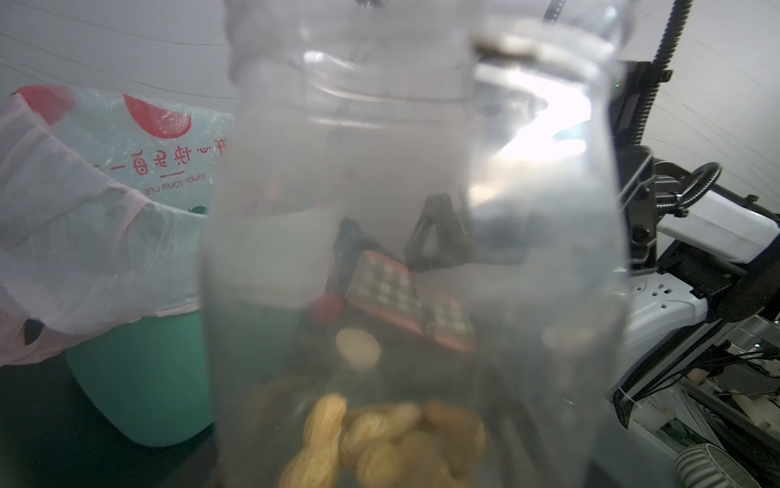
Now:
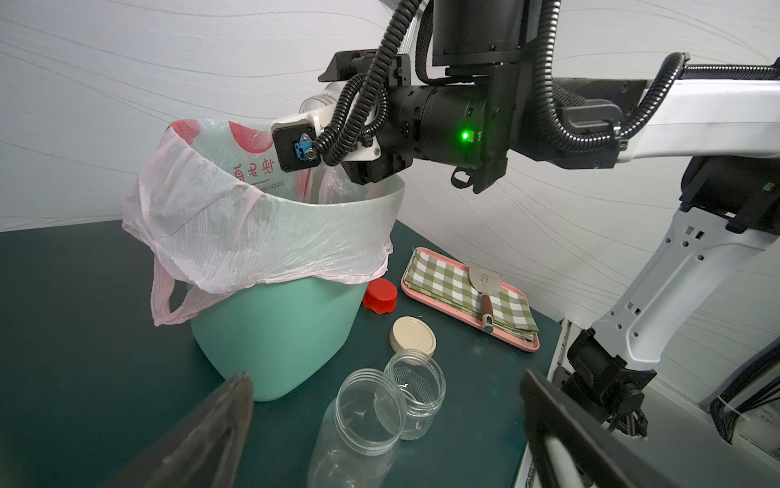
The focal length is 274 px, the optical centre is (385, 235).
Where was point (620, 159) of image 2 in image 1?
moved
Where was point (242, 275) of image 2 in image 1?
[120, 308]
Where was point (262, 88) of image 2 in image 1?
[186, 58]
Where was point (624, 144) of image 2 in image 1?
moved
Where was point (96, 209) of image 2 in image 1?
out of view
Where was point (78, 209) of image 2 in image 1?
out of view
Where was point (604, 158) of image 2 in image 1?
moved
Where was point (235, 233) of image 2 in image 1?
[109, 252]
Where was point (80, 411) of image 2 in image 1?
out of view
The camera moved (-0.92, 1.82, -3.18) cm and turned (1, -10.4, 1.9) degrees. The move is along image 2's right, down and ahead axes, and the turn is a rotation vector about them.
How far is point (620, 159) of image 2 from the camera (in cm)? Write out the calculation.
In image 1: it moved, so can't triangulate
Depth by eye ~ 19.8 cm
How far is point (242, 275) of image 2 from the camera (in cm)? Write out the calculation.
In image 1: (120, 308)
Lens distortion: small
Corrected for the turn = (120, 308) rotated by (-1, 10.4, -1.9) degrees = (204, 310)
Disparity in x = 204 - 242 = -38 px
Pixels from centre = 204 - 385 = -181 px
Depth = (focal length * move right - pixels from centre * move ahead) / disparity = (274 * (-0.92) - (-181) * (-3.18)) / (-38) = (-252.08 - 575.58) / (-38) = -827.66 / (-38) = 21.8 cm
